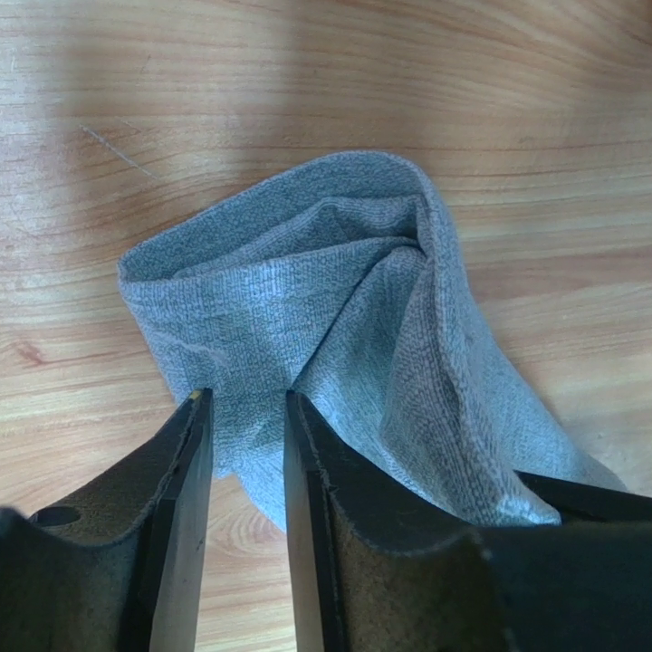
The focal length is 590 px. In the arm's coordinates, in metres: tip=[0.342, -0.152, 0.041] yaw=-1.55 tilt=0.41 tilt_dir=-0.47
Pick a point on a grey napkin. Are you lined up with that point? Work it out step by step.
Grey napkin: at (298, 292)
Where the gripper would land: (248, 406)
Offset right in the image: about 0.012 m
Offset up in the image: about 0.031 m
Image right, in the arm's axes = (cos(yaw), sin(yaw)) = (cos(-1.55), sin(-1.55)) = (0.021, -1.000)
Image up, in the arm's axes = (-sin(yaw), cos(yaw)) = (1.000, 0.021)
Move = offset right * image right + offset up * image up = 0.012 * (0.021, -1.000) + 0.031 * (1.000, 0.021) = (0.031, -0.011) m
Goal = tip + move = (0.342, -0.152) + (0.031, -0.011) = (0.373, -0.163) m
Distance to move = sqrt(0.031^2 + (-0.011)^2) = 0.033 m
Lined up (within 0.02 m)? 0.033 >= 0.02, so no
